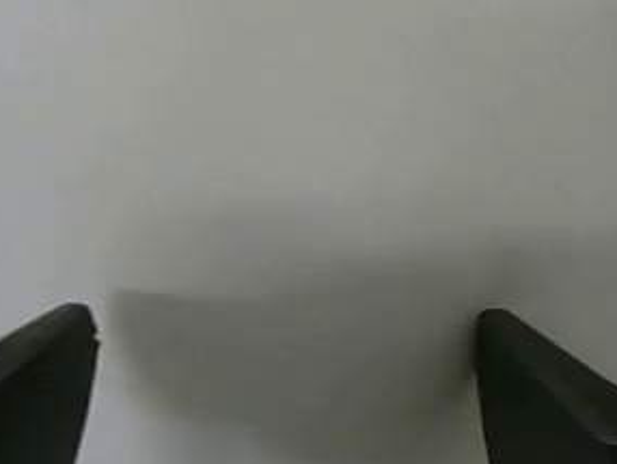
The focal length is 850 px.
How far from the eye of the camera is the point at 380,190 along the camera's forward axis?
148mm

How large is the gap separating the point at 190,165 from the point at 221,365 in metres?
0.038

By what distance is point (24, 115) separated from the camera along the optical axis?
0.154 m

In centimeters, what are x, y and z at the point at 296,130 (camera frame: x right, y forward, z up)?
(-0.2, 14.8, 1.8)

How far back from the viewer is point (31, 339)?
0.410 feet

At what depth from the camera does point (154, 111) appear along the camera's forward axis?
151mm

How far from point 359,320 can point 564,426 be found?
0.058 m

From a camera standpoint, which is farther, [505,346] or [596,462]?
[505,346]

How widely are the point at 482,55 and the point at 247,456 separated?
0.281ft

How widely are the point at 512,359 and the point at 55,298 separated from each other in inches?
3.41

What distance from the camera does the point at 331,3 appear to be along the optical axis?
14.6 centimetres

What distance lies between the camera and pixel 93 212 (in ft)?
0.508

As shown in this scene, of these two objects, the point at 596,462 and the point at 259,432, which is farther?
the point at 259,432

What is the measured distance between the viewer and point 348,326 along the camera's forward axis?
0.153 metres

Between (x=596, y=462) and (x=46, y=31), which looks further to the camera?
(x=46, y=31)

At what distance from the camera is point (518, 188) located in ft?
0.481

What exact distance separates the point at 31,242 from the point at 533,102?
94 millimetres

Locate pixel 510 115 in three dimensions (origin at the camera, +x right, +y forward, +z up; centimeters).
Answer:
(3.5, 14.5, 2.0)

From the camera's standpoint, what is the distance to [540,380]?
109 mm

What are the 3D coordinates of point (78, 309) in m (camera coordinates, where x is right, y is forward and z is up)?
(-0.039, 0.144, -0.013)

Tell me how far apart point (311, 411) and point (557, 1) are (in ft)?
0.278
